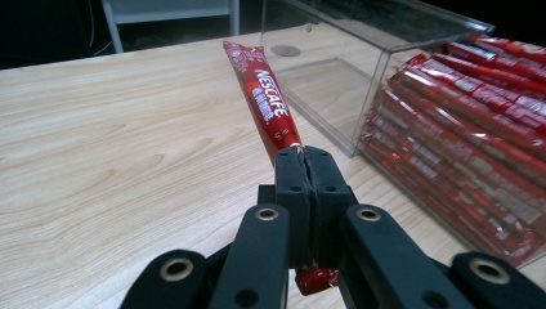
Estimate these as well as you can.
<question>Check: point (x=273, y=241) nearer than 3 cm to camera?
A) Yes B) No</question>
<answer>B</answer>
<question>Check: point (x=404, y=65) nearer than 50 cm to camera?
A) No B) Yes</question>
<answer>B</answer>
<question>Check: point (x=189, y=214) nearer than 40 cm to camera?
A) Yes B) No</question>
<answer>A</answer>
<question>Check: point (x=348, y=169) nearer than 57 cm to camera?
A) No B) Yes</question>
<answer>B</answer>
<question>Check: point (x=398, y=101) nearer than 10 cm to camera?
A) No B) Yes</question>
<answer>A</answer>
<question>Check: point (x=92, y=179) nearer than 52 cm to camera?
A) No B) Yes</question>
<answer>B</answer>
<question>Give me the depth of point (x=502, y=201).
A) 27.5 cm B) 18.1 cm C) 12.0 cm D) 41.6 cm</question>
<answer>B</answer>
